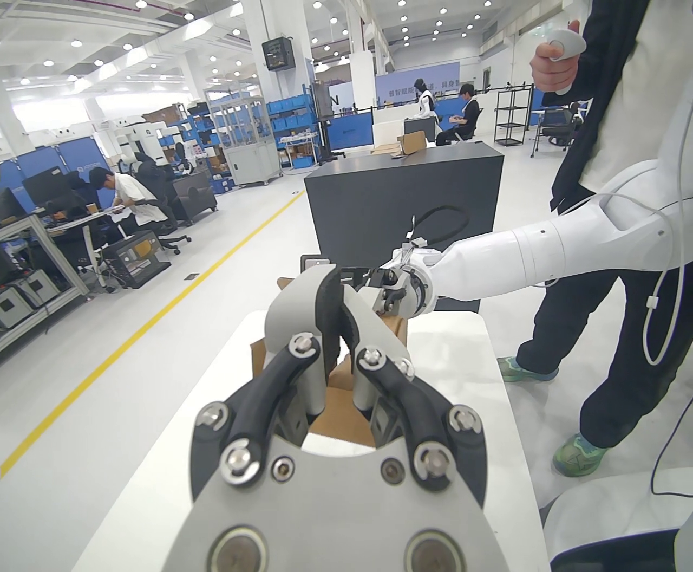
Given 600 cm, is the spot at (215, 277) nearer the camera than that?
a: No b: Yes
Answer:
b
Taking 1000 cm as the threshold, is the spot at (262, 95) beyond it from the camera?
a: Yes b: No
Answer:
b
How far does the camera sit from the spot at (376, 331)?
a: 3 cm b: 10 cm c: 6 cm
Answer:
b
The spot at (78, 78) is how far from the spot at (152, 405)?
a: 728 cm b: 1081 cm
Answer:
a
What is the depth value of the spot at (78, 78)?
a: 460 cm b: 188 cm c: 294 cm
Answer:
a
